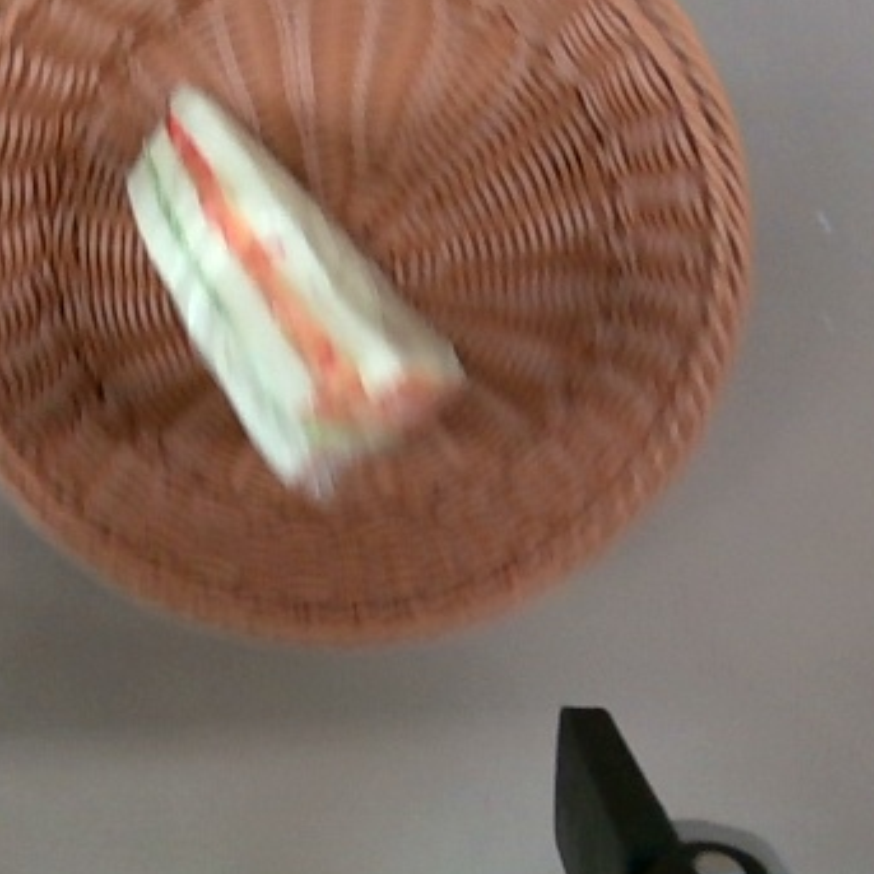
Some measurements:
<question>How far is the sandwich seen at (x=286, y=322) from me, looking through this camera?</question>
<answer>Roughly 29.7cm from the viewpoint.</answer>
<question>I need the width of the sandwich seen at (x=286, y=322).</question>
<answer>My estimate is 5.9cm.</answer>
